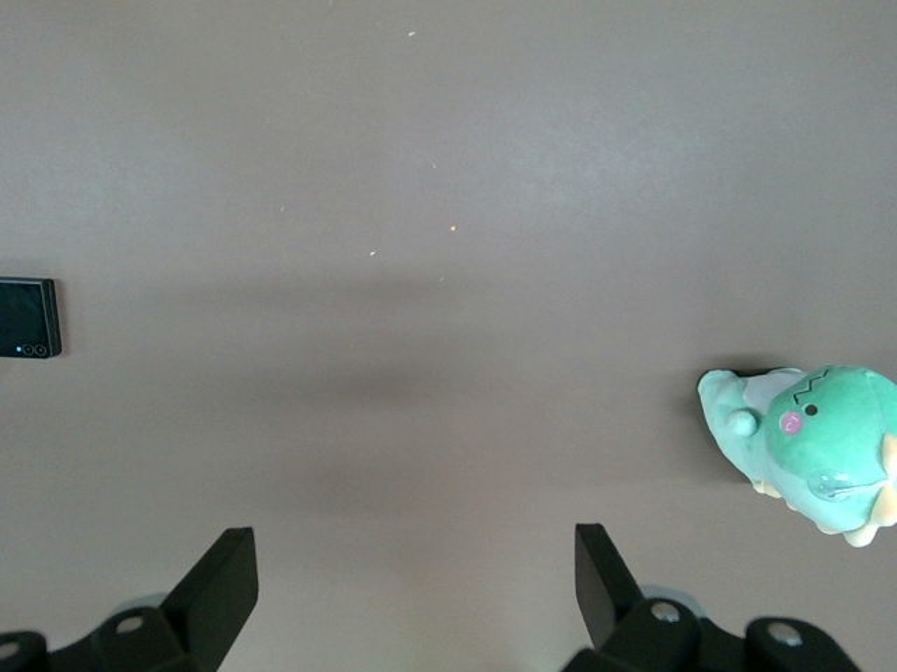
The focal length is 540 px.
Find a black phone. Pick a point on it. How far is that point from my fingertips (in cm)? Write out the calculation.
Where the fingertips would meet: at (416, 535), depth ≈ 16.4 cm
Black phone: at (30, 314), depth ≈ 55.2 cm
Forward = object depth - fingertip depth = 55.2 - 16.4 = 38.8 cm
Right of the fingertips ≈ -42.3 cm
Down from the fingertips ≈ -8.4 cm
Straight-line distance = sqrt(forward^2 + right^2 + down^2) = sqrt(38.8^2 + (-42.3)^2 + (-8.4)^2) = 58.0 cm
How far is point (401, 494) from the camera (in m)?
0.592
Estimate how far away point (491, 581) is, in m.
0.610
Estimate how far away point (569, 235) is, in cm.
52.3
